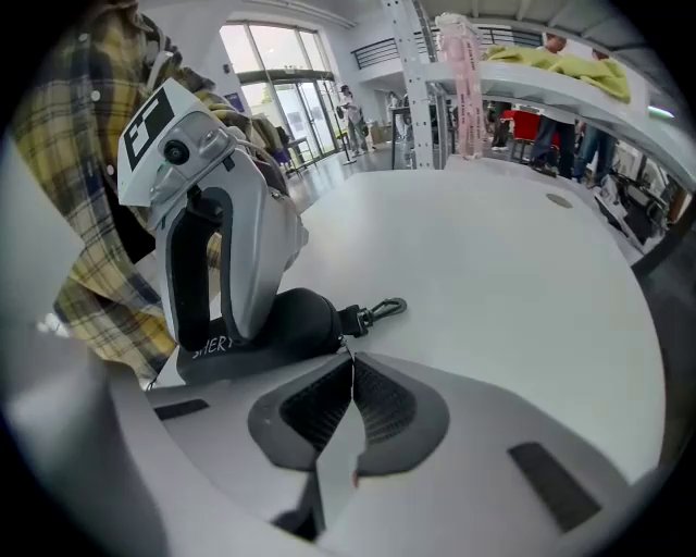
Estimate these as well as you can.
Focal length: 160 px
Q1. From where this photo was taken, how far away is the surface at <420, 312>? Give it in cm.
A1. 13.9 cm

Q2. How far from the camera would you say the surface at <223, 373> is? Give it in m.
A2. 0.105 m

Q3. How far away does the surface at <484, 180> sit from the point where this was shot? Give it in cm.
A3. 27.6 cm

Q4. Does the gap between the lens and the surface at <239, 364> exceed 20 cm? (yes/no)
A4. no

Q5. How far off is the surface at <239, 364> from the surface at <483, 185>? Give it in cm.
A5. 46.6 cm

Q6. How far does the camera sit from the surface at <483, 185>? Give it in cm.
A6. 26.1 cm

